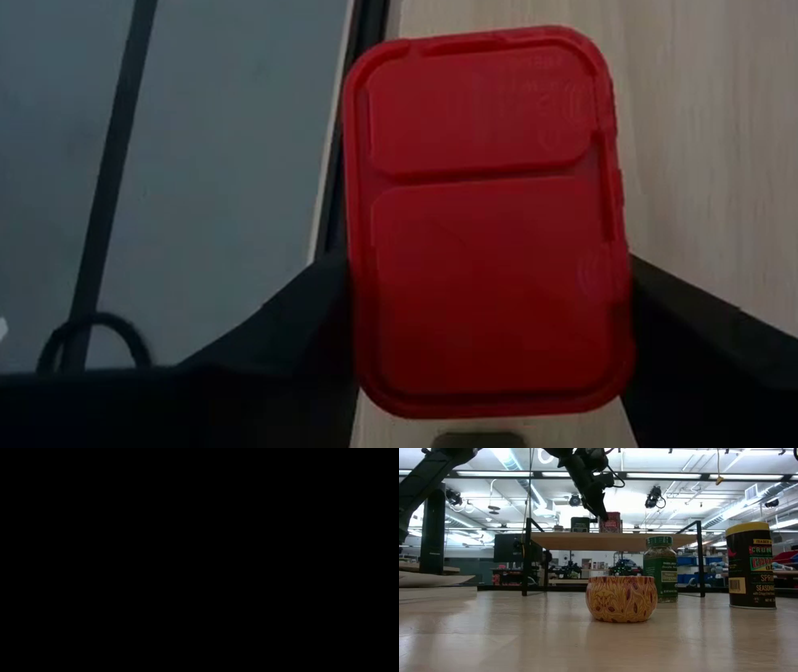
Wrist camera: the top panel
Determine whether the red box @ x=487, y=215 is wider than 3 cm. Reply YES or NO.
YES

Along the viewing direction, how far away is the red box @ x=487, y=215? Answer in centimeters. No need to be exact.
The red box @ x=487, y=215 sits about 8 cm away.

